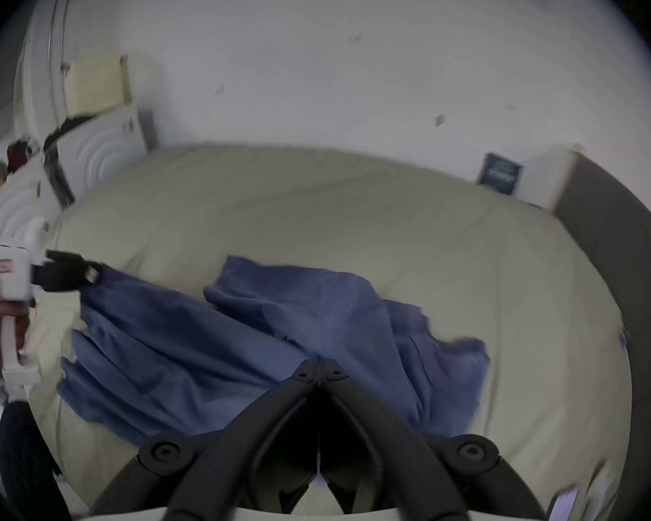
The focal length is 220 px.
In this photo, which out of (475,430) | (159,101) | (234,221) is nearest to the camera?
(475,430)

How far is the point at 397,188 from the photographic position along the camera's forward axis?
20.92 inches

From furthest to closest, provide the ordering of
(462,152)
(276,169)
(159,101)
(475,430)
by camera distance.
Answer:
(159,101) > (462,152) > (276,169) > (475,430)

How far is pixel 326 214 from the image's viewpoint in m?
0.418

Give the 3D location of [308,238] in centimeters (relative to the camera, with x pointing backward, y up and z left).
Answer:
(-36.4, 3.6, 2.7)

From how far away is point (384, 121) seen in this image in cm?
73.3

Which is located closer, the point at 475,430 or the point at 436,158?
the point at 475,430

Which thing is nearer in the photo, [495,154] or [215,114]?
[495,154]

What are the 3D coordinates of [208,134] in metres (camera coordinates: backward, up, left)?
(-0.962, 0.682, 0.617)

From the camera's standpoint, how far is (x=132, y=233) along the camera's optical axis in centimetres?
36.8

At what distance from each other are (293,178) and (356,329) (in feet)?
1.439

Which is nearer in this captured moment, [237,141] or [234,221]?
[234,221]

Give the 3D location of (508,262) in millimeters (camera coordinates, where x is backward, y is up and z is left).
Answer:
(-344, 0, -361)

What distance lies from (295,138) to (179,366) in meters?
0.951

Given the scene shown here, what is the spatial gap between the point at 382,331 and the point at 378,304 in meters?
0.034

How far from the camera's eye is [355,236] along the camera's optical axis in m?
0.372

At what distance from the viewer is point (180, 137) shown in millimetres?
1012

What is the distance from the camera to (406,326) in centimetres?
24.4

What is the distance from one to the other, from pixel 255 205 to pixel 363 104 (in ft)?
2.053

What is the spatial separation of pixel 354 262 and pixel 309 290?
0.316ft

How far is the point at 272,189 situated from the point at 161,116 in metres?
1.222

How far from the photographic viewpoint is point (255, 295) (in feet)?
0.870

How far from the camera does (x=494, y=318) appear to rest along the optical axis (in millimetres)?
259
